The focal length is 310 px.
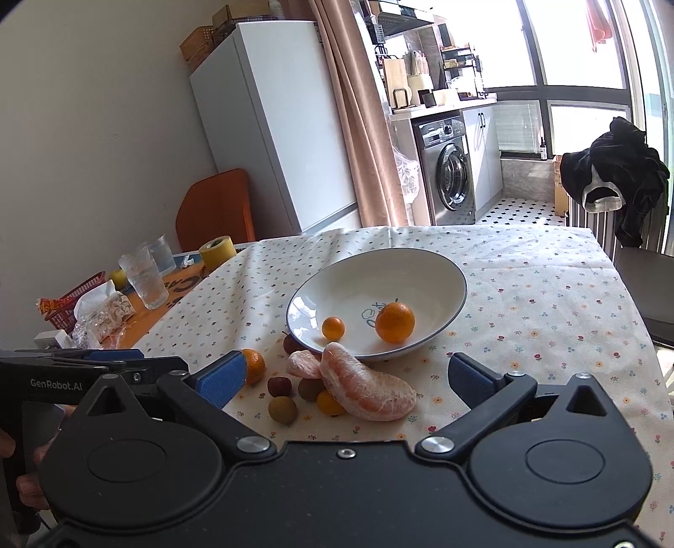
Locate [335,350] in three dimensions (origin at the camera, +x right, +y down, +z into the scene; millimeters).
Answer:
(-9, 62, 266)

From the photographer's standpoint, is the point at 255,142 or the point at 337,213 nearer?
the point at 255,142

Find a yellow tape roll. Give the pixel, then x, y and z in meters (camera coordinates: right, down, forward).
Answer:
(217,250), at (-0.282, -0.061, 0.647)

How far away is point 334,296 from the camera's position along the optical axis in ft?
1.363

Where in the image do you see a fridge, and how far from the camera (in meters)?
(273,127), 1.009 meters

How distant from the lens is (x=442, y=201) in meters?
1.815

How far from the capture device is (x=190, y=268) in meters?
0.718

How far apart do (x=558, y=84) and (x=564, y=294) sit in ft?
8.376

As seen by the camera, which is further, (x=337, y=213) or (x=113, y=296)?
(x=337, y=213)

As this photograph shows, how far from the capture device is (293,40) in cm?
96.1

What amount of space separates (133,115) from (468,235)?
1.445 metres

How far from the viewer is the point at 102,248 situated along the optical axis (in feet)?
3.489

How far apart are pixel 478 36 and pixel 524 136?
3.295 ft

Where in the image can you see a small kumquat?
(333, 328)

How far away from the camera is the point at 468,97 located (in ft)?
6.888

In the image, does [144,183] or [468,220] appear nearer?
[144,183]

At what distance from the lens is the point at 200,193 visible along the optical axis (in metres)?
1.297

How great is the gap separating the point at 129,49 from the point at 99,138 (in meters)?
0.467

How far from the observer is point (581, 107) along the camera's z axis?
5.610 feet

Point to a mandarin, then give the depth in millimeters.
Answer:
[394,322], 304 millimeters

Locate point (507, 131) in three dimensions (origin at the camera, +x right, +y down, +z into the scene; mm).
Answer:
(1439, -1305, 2313)

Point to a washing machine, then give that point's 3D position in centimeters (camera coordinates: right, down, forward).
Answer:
(448, 168), at (63.4, -67.9, 179.8)

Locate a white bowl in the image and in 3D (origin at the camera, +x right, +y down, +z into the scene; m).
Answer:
[422,270], at (0.098, -0.010, 0.398)
